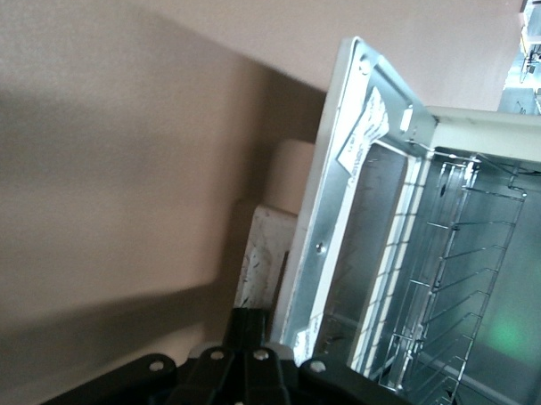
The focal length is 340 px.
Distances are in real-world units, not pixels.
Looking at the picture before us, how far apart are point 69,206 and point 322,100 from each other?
15.4cm

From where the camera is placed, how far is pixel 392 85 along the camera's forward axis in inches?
6.19

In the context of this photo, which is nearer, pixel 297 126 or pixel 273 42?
pixel 273 42

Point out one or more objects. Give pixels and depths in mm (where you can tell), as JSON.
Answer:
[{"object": "bar handle", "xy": [262, 249], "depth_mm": 158}, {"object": "wire rack", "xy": [447, 284]}]

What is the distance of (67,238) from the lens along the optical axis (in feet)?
0.409

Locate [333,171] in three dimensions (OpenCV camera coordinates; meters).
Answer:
(0.024, -0.012, 0.133)

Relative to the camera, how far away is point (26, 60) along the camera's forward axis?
4.04 inches

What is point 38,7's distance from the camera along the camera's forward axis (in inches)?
4.01

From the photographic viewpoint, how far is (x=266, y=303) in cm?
15.5

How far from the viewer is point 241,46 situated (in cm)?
15.9

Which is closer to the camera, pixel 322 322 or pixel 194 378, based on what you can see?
pixel 194 378

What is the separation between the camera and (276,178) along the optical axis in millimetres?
202

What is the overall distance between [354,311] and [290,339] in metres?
0.124

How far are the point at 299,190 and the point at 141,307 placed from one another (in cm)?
11.6

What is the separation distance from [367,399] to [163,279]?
107 mm

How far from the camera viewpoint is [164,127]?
14.2 centimetres

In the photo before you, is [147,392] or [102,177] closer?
[147,392]

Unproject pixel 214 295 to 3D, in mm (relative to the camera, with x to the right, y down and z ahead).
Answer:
(-31, 51, 189)
